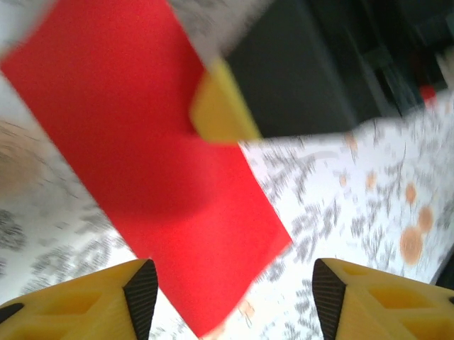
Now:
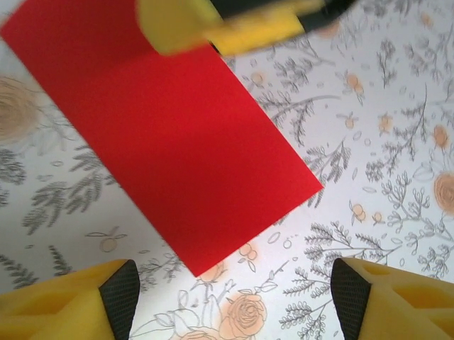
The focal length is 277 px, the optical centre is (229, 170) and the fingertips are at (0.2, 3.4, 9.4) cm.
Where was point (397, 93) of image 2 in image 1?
[383, 150]
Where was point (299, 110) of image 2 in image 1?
[303, 168]
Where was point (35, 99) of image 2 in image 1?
[38, 149]
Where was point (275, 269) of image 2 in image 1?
[268, 324]
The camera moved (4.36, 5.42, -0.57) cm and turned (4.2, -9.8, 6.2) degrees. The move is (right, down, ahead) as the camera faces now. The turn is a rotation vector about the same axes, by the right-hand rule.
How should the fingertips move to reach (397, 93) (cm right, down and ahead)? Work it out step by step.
Match in image 1: (383, 150)
Lens distortion: small
Without the rotation = (383, 150) rotated by (-4.2, 9.8, -6.2) degrees = (449, 148)
Shift in y = 148 - 93 = 55 px
Pixels from centre = 148 - 170 = -22 px
Depth = (focal length × move down - pixels from centre × move ahead) / shift = (277 × 5.42 - (-22) × (-0.57)) / 55 = (1501.34 - 12.54) / 55 = 1488.8 / 55 = 27.1 cm
Right of the camera ≈ 16.7 cm
Down from the camera ≈ -7.7 cm
From the fingertips = (right, down, depth) - fingertips = (16.7, -7.7, 27.1) - (0.2, 3.4, 9.4) = (16.5, -11.1, 17.7) cm
Would closing now pinch that exact spot? no
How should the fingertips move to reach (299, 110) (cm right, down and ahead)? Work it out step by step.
Match in image 1: (303, 168)
Lens distortion: small
Without the rotation = (303, 168) rotated by (-4.2, 9.8, -6.2) degrees = (357, 178)
Shift in y = 178 - 110 = 68 px
Pixels from centre = 178 - 170 = 8 px
Depth = (focal length × move down - pixels from centre × move ahead) / shift = (277 × 5.42 - 8 × (-0.57)) / 68 = (1501.34 - (-4.56)) / 68 = 1505.9 / 68 = 22.1 cm
Right of the camera = (x - centre x) × depth / focal length = (299 - 229) × 22.1 / 277 = 5.6 cm
Down from the camera = (y - centre y) × depth / focal length = (110 - 170) × 22.1 / 277 = -4.8 cm
From the fingertips = (right, down, depth) - fingertips = (5.6, -4.8, 22.1) - (0.2, 3.4, 9.4) = (5.4, -8.2, 12.7) cm
Would closing now pinch that exact spot? no
